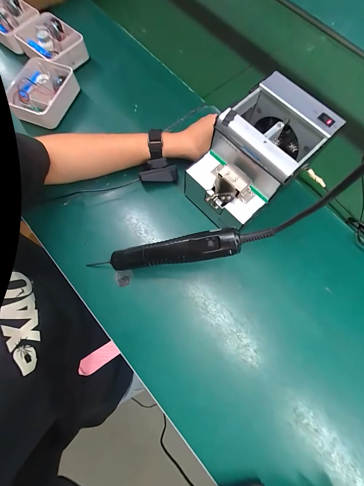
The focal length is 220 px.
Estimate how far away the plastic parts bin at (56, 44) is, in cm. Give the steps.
Endpoints: (23, 23), (83, 64)
Physical span ~ 16.2 cm
Apparent span = sqrt((83 - 23)**2 + (64 - 23)**2) = 73 px
Distance from the camera = focal length * physical span / apparent span = 220 * 16.2 / 73 = 48.8 cm
